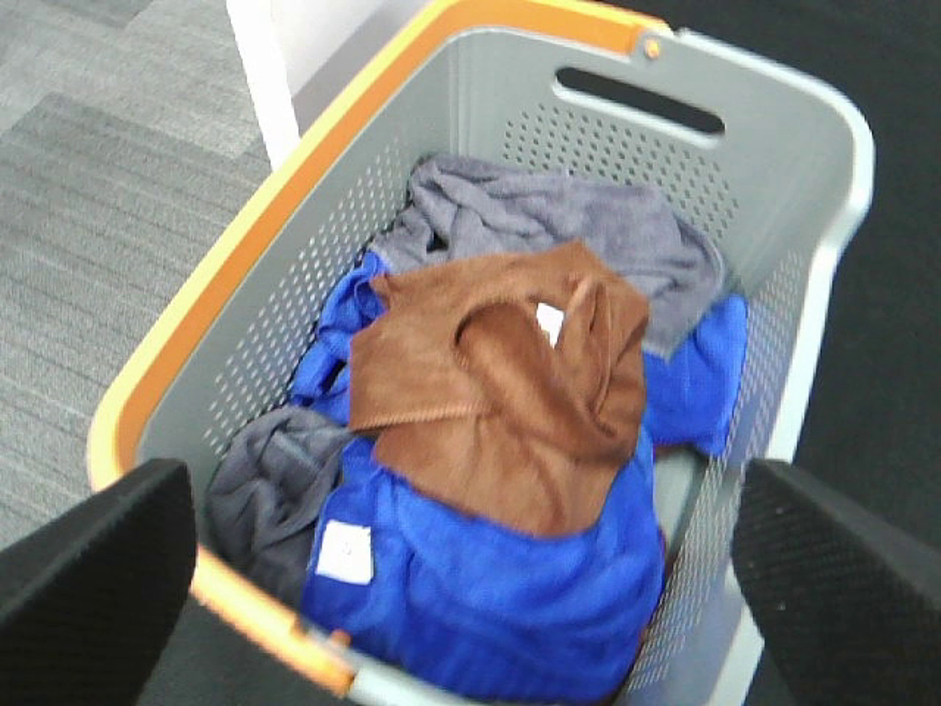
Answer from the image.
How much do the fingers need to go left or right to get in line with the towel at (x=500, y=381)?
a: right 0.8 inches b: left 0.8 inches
a
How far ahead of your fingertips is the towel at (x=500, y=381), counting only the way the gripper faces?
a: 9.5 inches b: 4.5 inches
a
